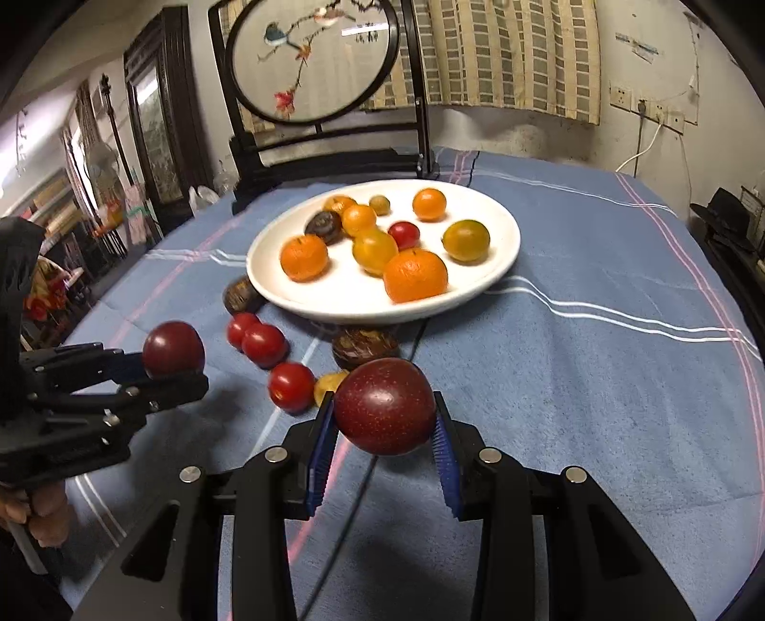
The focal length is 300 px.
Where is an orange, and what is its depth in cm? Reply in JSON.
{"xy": [415, 274], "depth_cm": 19.0}
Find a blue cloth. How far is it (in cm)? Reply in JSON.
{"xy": [612, 357], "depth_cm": 16.3}
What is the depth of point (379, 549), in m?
0.112
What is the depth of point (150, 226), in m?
1.358
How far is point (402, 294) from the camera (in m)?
0.196
